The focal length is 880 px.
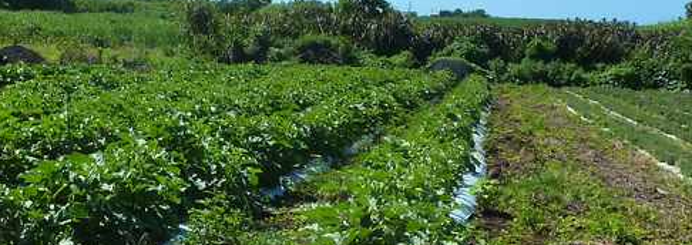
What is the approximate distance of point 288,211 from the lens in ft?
28.9

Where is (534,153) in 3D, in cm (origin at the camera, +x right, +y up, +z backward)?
(300, -50, -1486)

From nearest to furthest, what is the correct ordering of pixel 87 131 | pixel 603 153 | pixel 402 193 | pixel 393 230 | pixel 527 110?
pixel 393 230
pixel 402 193
pixel 87 131
pixel 603 153
pixel 527 110

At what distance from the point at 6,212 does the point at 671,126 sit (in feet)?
57.7

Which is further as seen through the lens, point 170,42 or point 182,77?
point 170,42

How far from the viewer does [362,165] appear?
35.4 ft

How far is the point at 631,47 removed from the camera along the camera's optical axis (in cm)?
4519

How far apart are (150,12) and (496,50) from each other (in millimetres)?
33471

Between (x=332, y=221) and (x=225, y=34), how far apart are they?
1452 inches

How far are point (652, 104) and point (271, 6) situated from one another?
114 ft

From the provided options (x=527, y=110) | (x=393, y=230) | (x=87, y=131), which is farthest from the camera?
(x=527, y=110)

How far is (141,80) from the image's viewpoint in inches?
805

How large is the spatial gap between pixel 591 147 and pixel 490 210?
23.0 feet

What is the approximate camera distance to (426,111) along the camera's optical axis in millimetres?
19792

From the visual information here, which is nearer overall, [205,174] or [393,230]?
[393,230]

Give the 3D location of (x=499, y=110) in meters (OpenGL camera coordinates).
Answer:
(4.10, 0.32, -24.92)

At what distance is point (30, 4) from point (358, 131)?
52.2m

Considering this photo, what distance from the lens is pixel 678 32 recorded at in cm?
4768

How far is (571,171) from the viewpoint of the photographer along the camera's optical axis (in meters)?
12.7

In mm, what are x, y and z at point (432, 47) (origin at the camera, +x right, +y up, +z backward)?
(4360, 3865, -47016)

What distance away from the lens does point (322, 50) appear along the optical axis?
4306 centimetres

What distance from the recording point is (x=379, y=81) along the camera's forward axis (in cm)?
2629

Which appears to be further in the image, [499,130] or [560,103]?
[560,103]
